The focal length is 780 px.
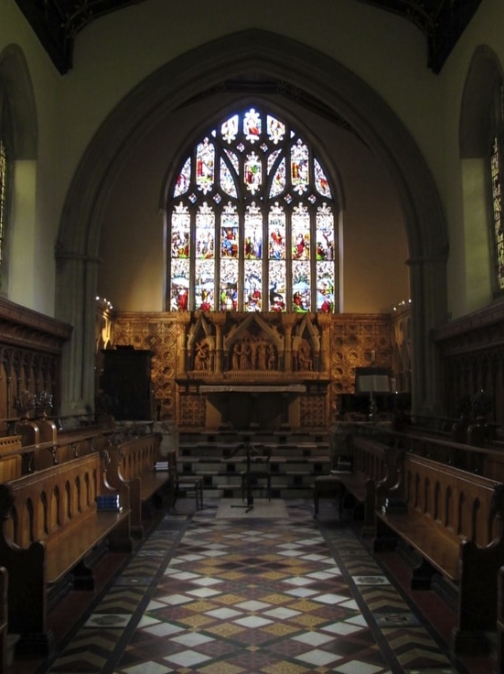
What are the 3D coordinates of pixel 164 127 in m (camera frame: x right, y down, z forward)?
(-2.15, -5.11, 18.86)

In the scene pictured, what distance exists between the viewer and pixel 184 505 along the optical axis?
10.9 m

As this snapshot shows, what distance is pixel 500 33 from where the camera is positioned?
10.7 m

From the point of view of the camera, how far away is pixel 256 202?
19264 millimetres

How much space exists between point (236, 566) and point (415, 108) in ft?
32.3

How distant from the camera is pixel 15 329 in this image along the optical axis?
1097cm

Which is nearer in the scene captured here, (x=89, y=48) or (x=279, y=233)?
(x=89, y=48)

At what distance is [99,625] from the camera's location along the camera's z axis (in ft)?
16.6

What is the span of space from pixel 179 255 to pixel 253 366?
3.52 m

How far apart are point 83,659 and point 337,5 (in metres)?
12.8

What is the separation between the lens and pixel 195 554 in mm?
7406

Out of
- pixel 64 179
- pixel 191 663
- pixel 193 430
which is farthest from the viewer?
pixel 193 430

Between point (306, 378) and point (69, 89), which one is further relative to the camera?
point (306, 378)

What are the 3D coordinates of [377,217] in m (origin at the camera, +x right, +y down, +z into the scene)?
(3.05, -2.91, 18.81)

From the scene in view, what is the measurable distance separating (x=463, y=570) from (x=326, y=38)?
11.9 m

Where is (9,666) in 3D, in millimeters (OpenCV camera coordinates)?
(-1253, 1699, 4076)

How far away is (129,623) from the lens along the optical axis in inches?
201

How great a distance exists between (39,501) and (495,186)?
9795 millimetres

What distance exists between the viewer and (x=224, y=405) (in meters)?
17.3

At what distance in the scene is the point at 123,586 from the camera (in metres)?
6.12

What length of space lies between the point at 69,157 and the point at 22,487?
406 inches

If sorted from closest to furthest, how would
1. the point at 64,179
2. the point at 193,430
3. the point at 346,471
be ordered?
the point at 346,471, the point at 64,179, the point at 193,430

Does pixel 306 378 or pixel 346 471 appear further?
pixel 306 378
